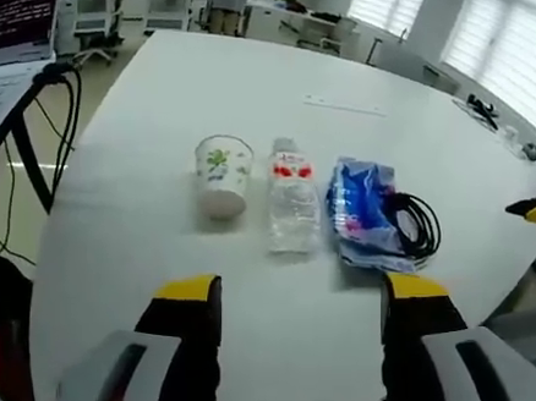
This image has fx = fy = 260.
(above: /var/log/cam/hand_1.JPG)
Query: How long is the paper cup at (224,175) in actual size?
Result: 9.8 cm.
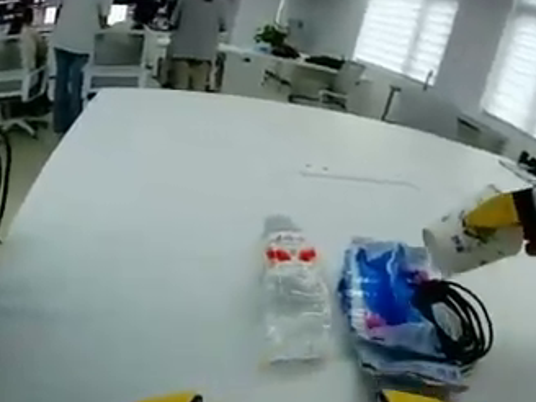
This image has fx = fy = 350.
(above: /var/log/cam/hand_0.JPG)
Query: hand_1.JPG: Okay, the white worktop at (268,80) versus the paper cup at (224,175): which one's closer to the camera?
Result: That would be the paper cup.
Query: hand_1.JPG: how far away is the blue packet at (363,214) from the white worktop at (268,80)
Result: Roughly 48.7 cm in a straight line.
